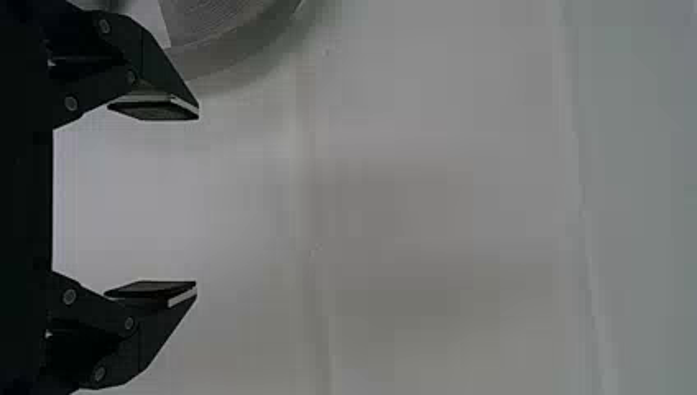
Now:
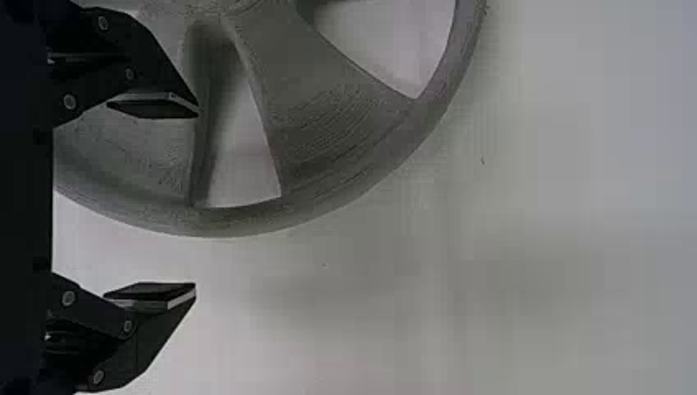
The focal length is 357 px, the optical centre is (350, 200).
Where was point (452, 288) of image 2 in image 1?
[307, 141]
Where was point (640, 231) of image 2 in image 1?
[432, 106]
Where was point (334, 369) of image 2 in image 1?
[218, 200]
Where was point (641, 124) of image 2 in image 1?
[434, 36]
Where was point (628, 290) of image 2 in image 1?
[425, 145]
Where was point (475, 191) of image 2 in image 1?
[324, 73]
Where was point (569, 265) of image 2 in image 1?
[387, 127]
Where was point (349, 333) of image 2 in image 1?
[230, 172]
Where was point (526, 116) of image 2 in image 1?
[359, 23]
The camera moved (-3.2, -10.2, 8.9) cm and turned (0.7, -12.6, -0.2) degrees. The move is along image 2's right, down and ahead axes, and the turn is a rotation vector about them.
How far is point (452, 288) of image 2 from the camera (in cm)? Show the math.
Match in image 1: (307, 141)
Lens distortion: small
Without the rotation = (307, 141) rotated by (-0.7, 12.6, 0.2) degrees = (386, 146)
Parallax in y = 146 - 288 = -142 px
Pixels from centre = 146 - 200 = -54 px
Depth = (focal length * move down - pixels from centre * move ahead) / parallax = (357 * (-10.2) - (-54) * 8.9) / (-142) = (-3641.4 - (-480.6)) / (-142) = -3160.8 / (-142) = 22.3 cm
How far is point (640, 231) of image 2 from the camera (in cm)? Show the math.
Match in image 1: (432, 106)
Lens distortion: small
Without the rotation = (432, 106) rotated by (-0.7, 12.6, 0.2) degrees = (520, 104)
Parallax in y = 104 - 231 = -127 px
Pixels from centre = 104 - 200 = -96 px
Depth = (focal length * move down - pixels from centre * move ahead) / parallax = (357 * (-10.2) - (-96) * 8.9) / (-127) = (-3641.4 - (-854.4)) / (-127) = -2787 / (-127) = 21.9 cm
